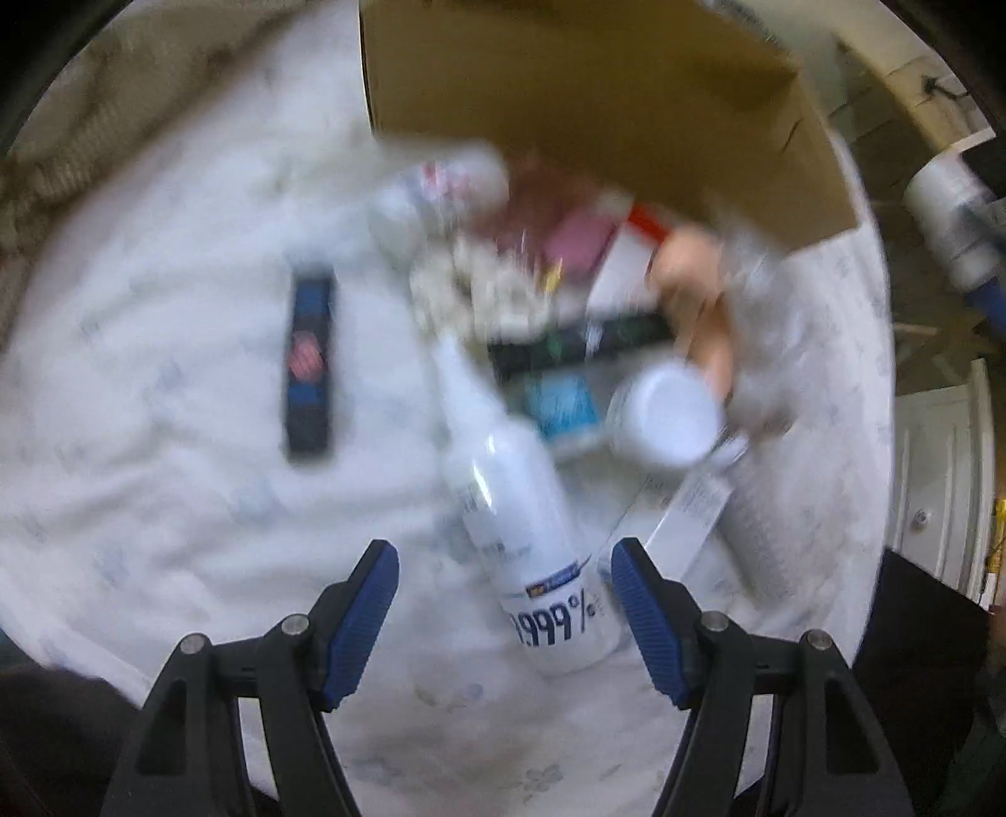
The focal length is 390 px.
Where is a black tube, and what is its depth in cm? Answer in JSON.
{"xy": [579, 349], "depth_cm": 12.9}
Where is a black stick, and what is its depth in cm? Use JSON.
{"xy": [309, 365], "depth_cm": 12.8}
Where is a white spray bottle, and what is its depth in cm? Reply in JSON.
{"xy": [522, 503], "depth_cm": 12.2}
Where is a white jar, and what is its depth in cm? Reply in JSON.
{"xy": [667, 418], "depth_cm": 11.9}
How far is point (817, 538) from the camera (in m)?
0.187
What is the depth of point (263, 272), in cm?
13.4
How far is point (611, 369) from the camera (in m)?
0.137
